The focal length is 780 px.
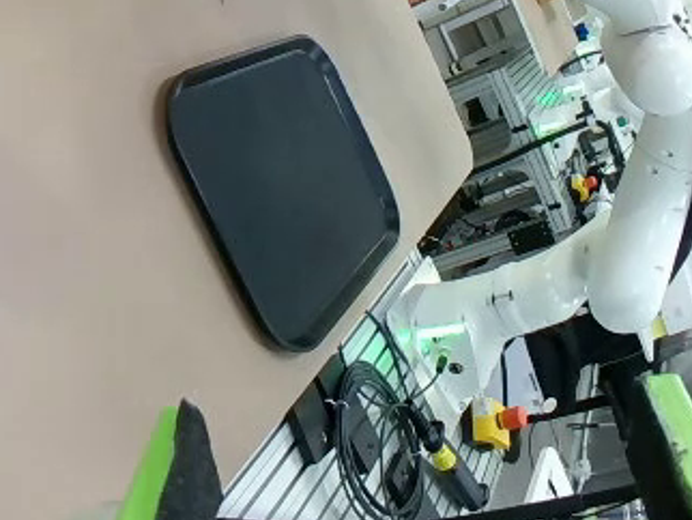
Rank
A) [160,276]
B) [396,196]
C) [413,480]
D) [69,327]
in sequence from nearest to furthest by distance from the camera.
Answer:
[69,327] → [160,276] → [396,196] → [413,480]

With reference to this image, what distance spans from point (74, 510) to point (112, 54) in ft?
1.12

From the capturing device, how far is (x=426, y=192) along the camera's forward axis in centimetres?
105.3

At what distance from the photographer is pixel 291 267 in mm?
712

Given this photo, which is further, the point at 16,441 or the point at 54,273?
the point at 54,273

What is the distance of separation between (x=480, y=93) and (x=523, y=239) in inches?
21.63

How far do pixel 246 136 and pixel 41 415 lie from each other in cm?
35.2

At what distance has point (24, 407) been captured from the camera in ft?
1.40

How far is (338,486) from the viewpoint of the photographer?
932mm

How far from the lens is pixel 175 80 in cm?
61.9

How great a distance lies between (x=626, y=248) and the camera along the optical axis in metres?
0.99

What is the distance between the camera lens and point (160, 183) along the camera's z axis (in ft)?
1.93

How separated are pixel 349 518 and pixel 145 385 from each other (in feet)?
1.62

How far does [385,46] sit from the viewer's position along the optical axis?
3.569 ft

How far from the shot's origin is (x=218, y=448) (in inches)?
22.01

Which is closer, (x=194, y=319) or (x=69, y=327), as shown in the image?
(x=69, y=327)

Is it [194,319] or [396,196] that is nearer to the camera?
[194,319]

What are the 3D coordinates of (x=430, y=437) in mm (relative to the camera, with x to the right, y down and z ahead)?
(121, 258, 1103)

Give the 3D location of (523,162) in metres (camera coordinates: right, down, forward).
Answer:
(0.596, -0.323, 2.553)

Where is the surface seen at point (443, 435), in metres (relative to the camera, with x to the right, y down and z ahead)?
(0.144, 0.263, 1.137)

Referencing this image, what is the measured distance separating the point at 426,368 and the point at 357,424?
0.698 ft

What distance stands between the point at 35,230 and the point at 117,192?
87mm

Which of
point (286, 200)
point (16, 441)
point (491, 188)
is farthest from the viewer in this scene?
point (491, 188)
